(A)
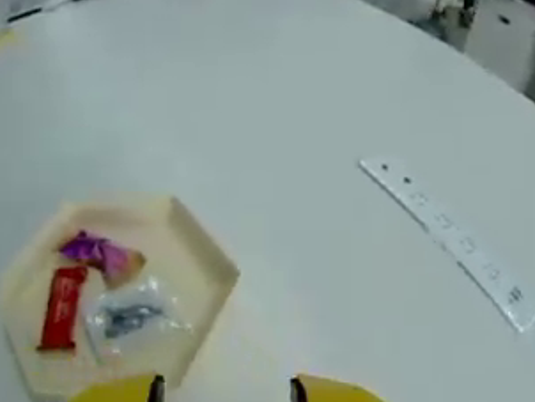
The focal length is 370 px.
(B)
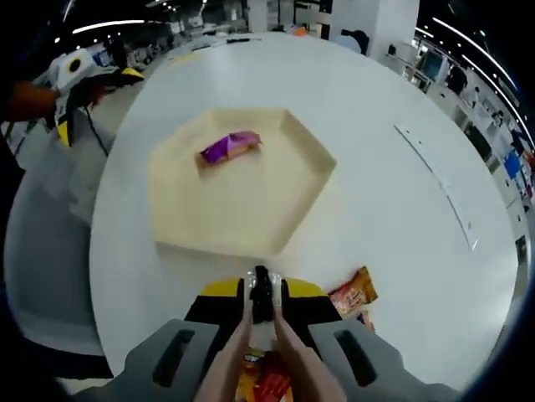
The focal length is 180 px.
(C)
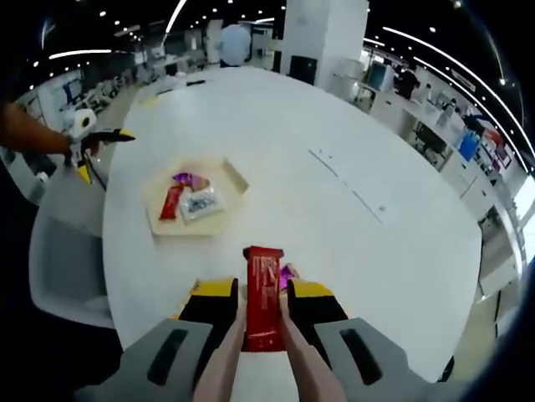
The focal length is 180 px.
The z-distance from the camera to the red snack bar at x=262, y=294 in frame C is 3.9 inches.
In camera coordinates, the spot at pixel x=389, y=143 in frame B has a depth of 9.4 inches.
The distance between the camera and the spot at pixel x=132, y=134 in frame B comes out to 10.9 inches.
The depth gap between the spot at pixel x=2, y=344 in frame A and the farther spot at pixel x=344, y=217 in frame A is 5.9 inches.
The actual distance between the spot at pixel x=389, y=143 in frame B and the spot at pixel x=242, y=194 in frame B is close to 10.4 inches.
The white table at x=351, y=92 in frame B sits 13.1 inches from the camera.
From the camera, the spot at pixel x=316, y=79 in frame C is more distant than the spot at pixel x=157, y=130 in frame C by 67.0 inches.
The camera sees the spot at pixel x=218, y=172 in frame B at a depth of 8.0 inches.
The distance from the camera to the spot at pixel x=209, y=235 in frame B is 6.5 inches.
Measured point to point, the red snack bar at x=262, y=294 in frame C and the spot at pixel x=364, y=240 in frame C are 11.4 inches apart.
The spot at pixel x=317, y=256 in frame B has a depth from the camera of 6.2 inches.
